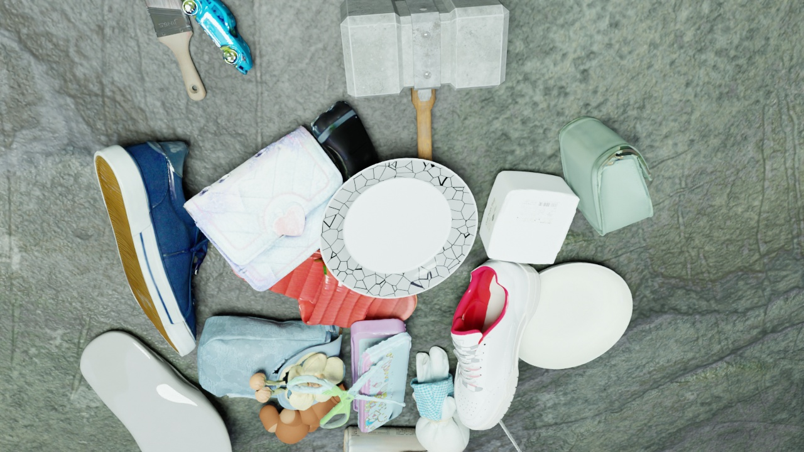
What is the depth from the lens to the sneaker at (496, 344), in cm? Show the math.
Edge pixels: (507, 261), (465, 426)
Real size parallel to the image plane ≈ 22.2 cm
Apparent size = sqrt((507 - 465)^2 + (426 - 261)^2) = 170 px
Focal length ≈ 580 px
Depth = focal length * real size / apparent size = 580 * 22.2 / 170 = 75.7 cm
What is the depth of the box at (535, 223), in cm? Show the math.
Edge pixels: (482, 217), (573, 217)
Real size parallel to the image plane ≈ 11.6 cm
Apparent size = 573 - 482 = 91 px
Depth = focal length * real size / apparent size = 580 * 11.6 / 91 = 73.9 cm
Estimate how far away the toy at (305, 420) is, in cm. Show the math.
Edge pixels: (259, 411), (338, 402)
Real size parallel to the image plane ≈ 11.8 cm
Apparent size = sqrt((338 - 259)^2 + (411 - 402)^2) = 80 px
Depth = focal length * real size / apparent size = 580 * 11.8 / 80 = 85.5 cm
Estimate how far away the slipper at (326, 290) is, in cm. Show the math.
Edge pixels: (293, 269), (406, 319)
Real size parallel to the image plane ≈ 15.8 cm
Apparent size = sqrt((406 - 293)^2 + (319 - 269)^2) = 124 px
Depth = focal length * real size / apparent size = 580 * 15.8 / 124 = 73.9 cm
